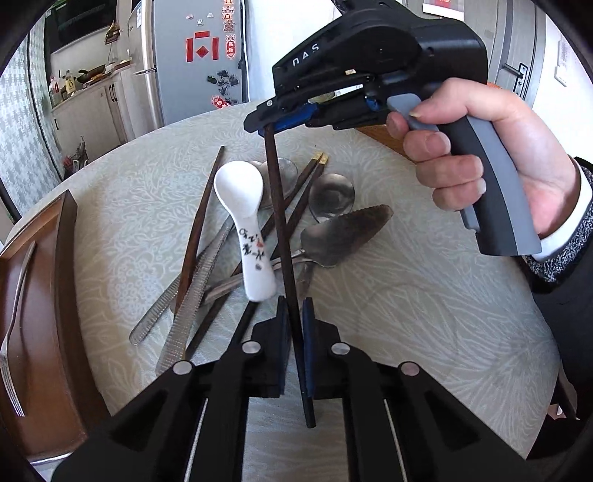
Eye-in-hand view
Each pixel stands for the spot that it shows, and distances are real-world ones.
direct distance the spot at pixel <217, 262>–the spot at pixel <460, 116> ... 17.7 cm.
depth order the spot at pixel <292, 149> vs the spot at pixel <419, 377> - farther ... The spot at pixel <292, 149>.
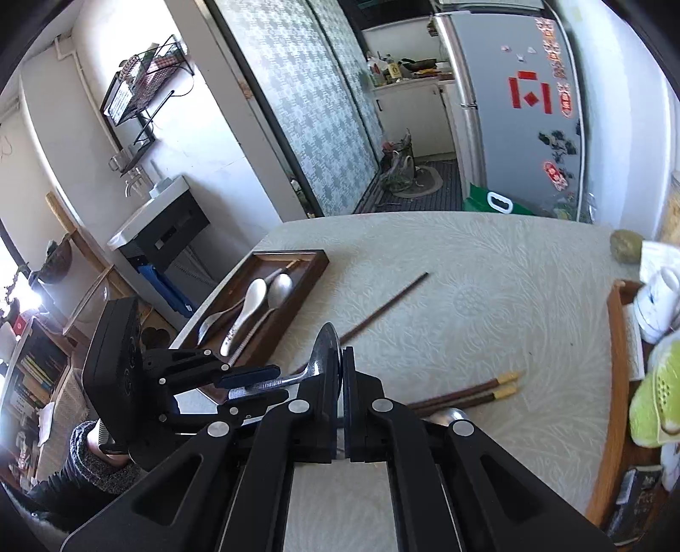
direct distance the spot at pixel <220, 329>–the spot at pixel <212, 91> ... 70.3 cm.
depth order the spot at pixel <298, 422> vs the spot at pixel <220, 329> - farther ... The spot at pixel <220, 329>.
